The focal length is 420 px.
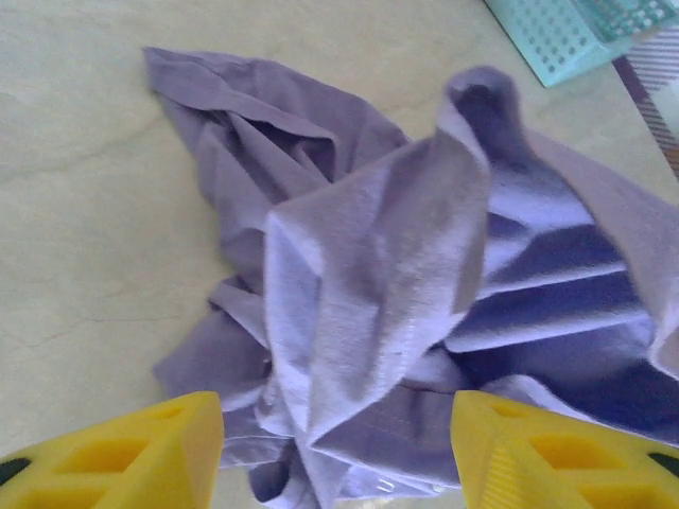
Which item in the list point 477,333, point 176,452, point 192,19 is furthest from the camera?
point 192,19

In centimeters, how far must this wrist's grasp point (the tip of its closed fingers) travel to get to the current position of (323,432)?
4.7

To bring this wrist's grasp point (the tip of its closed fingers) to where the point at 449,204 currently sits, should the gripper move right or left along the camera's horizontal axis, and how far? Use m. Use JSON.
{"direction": "right", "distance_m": 0.025}

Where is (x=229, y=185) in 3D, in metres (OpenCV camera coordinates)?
(-0.075, -0.051, 0.302)

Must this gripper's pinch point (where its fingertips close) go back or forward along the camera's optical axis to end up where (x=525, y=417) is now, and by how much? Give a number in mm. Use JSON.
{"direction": "back", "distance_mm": 17}

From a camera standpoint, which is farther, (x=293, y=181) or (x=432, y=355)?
(x=293, y=181)

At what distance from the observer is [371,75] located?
1.454 feet

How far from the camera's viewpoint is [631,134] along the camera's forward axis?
577mm

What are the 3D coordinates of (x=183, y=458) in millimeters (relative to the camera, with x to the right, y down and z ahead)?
(-26, 35, 72)

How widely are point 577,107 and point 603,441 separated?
0.607 m

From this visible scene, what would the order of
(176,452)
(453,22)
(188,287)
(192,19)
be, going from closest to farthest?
1. (176,452)
2. (188,287)
3. (192,19)
4. (453,22)

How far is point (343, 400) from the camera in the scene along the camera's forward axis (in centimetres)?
12.4

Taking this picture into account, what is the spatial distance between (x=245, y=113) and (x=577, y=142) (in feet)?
1.415

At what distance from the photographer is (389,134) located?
40.6 centimetres

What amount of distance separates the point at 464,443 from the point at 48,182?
1.092 feet

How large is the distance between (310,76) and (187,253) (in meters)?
0.220

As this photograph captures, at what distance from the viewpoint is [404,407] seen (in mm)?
160

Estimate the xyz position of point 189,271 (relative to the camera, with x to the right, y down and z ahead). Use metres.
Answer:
(-0.110, 0.012, 0.317)

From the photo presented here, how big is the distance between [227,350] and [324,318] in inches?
7.11

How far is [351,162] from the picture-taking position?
0.388 meters

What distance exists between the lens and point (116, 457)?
0.073 metres

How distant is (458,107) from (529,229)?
0.045 meters

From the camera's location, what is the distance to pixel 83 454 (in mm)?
68

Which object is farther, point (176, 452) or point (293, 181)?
point (293, 181)

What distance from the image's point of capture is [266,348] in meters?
0.281

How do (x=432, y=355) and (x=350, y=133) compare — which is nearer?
(x=432, y=355)

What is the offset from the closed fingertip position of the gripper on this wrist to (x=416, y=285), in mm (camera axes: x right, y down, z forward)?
(19, -28, 9)
